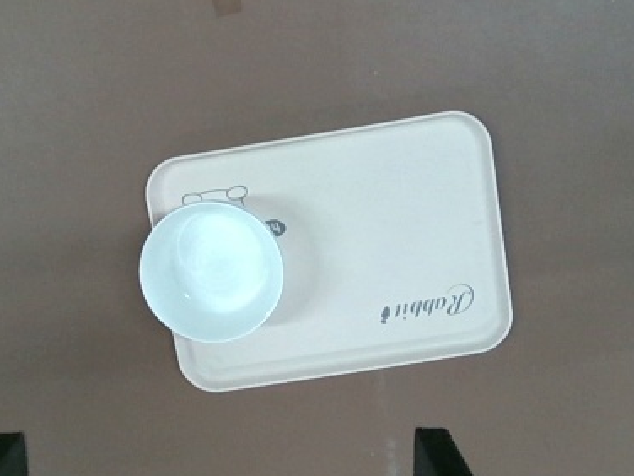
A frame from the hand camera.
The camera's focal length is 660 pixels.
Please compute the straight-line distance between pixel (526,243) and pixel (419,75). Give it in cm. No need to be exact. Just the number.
18
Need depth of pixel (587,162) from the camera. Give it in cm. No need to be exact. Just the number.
59
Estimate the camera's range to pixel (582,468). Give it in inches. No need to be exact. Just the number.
25
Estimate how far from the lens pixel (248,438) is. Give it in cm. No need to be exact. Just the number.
63
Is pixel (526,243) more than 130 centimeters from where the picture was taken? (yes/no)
No
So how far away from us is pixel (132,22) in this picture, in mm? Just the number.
546
